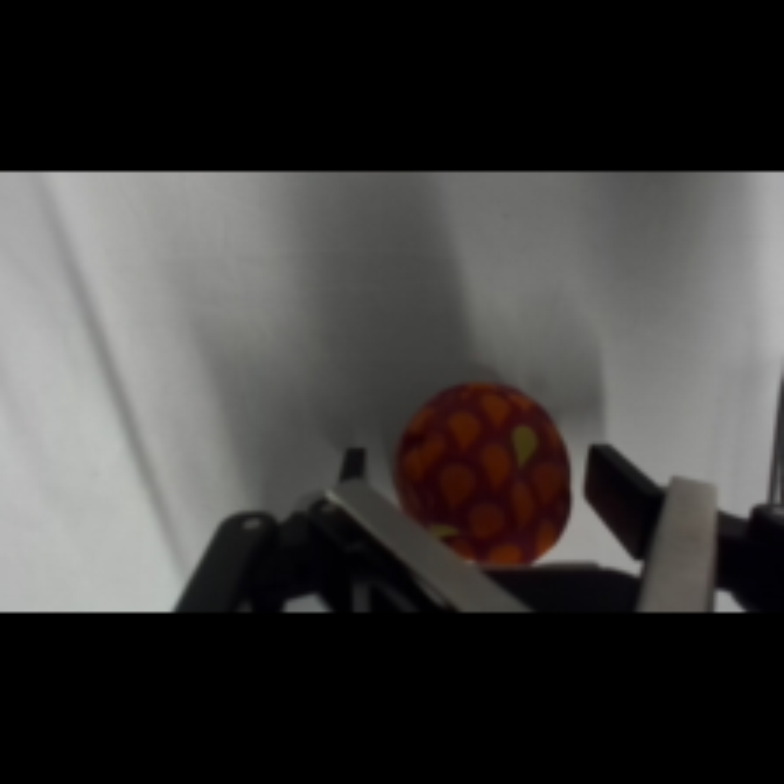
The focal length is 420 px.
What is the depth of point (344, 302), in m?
0.165
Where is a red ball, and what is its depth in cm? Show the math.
Position in the image: (484, 470)
Edge pixels: (397, 476), (568, 476)
Size in pixels = 568 − 397 = 171 px
Physical size ≈ 5.7 cm
Depth = focal length × physical size ÷ size in pixels = 420 × 5.7 ÷ 171 = 14.0 cm
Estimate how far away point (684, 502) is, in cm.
10.0
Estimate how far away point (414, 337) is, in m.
0.169
